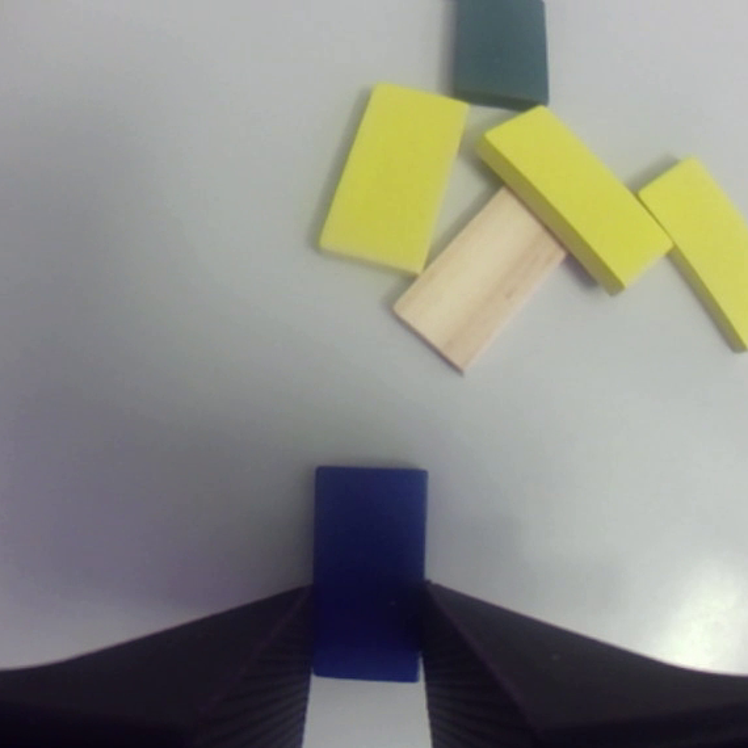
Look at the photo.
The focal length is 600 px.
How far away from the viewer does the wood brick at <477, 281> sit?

around 11.3 centimeters

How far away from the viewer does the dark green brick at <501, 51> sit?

around 11.2 centimeters

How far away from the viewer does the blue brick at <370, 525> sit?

around 12.4 centimeters

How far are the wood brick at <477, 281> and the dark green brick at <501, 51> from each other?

around 5.7 centimeters

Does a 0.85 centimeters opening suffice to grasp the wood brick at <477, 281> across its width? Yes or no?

no

